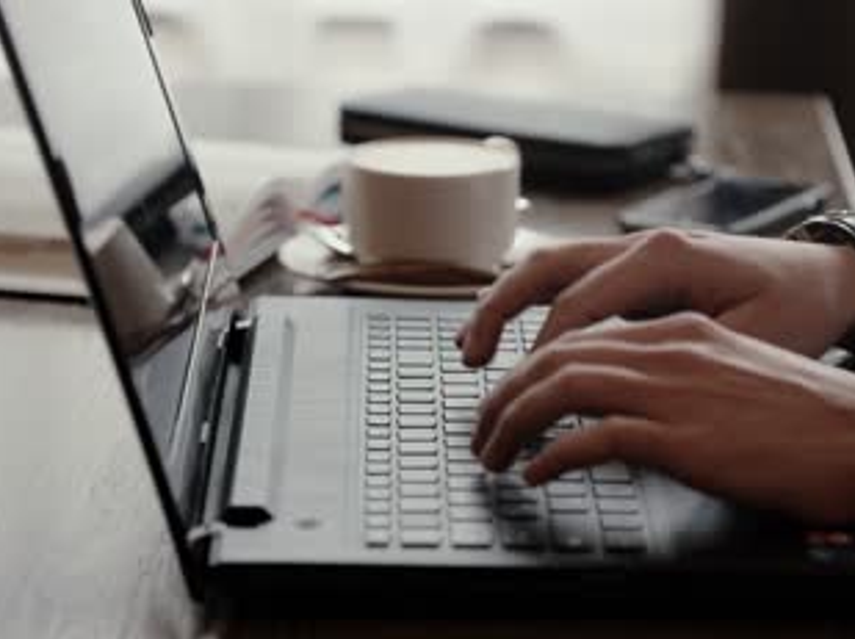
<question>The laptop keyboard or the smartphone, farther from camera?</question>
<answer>the smartphone</answer>
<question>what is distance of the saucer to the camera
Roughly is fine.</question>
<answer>1.6 m</answer>
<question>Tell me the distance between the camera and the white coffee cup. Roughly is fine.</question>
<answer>1.6 m</answer>
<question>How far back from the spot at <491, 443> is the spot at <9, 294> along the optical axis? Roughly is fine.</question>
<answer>0.3 m</answer>
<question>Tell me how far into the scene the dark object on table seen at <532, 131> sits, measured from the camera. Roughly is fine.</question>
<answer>1.9 m</answer>
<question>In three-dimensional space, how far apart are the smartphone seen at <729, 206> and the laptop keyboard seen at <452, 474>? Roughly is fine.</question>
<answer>0.5 m</answer>
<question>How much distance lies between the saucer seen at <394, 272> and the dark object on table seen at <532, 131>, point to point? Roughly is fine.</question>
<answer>0.3 m</answer>
